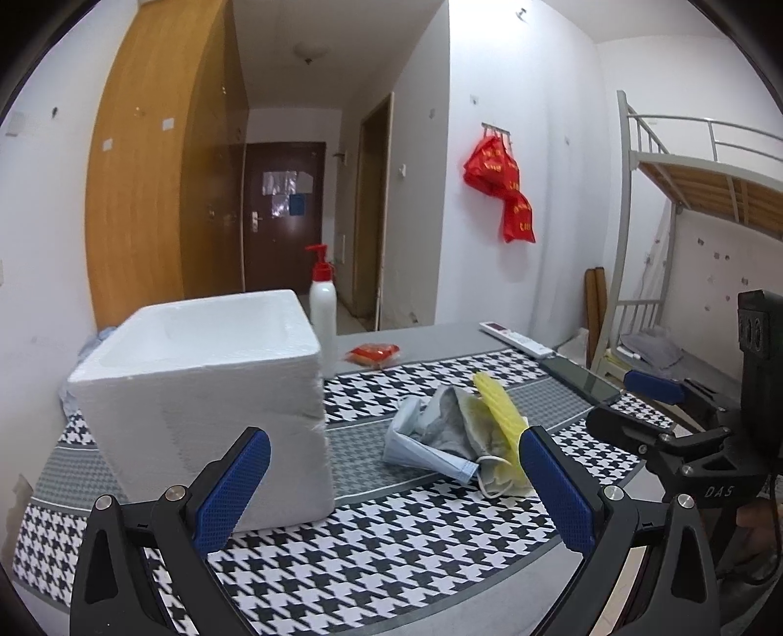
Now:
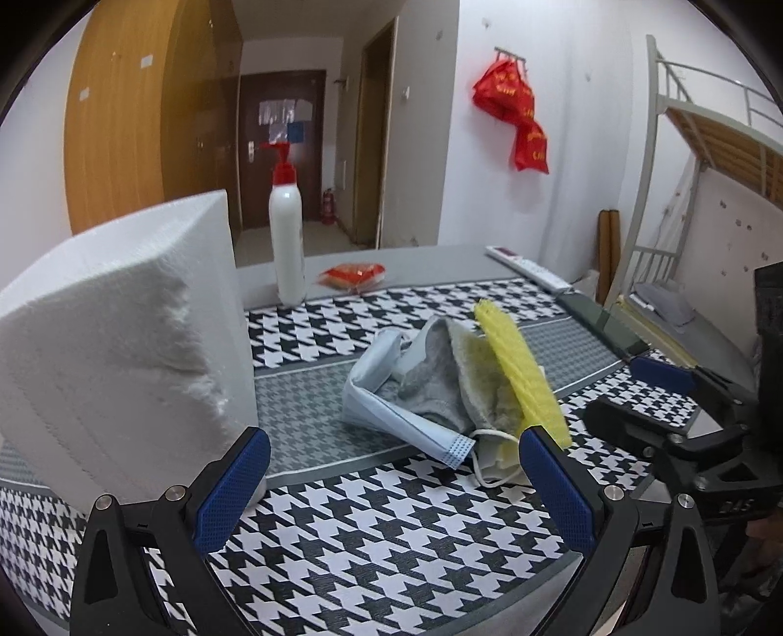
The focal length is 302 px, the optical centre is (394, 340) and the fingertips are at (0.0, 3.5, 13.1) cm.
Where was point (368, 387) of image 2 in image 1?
[404, 434]
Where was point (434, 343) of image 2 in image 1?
[446, 404]
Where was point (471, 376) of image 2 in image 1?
[473, 423]
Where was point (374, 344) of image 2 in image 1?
[402, 407]
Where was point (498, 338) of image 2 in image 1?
[490, 398]
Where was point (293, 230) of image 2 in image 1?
[331, 318]
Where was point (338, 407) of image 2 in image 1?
[378, 452]
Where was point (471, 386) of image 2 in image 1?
[473, 429]
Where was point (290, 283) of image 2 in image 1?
[328, 361]
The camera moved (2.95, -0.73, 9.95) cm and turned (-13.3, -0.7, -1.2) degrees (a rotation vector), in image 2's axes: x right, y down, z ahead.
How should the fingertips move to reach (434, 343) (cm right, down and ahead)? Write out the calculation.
Same point in image 1: (446, 404)
Lens distortion: too large to triangulate
Depth by eye ≈ 22.2 cm
Right of the camera = (x - centre x) · depth / focal length = (434 - 394) · 22.2 / 302 = 2.9 cm
Down from the camera = (y - centre y) · depth / focal length = (343 - 340) · 22.2 / 302 = 0.2 cm
Offset = (right, down, depth) - fingertips = (2.9, 0.2, 22.2) - (0.0, 3.5, 13.1) = (2.9, -3.3, 9.1) cm
Between the fingers? no
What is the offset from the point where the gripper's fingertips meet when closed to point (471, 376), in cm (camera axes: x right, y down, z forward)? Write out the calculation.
Same point in image 1: (473, 423)
Lens distortion: too large to triangulate
Depth by eye ≈ 19.4 cm
Right of the camera ≈ 5.1 cm
Down from the camera ≈ 2.4 cm
Offset = (right, down, depth) - fingertips = (5.1, 2.4, 19.4) - (0.0, 3.5, 13.1) = (5.1, -1.1, 6.3) cm
Between the fingers? no
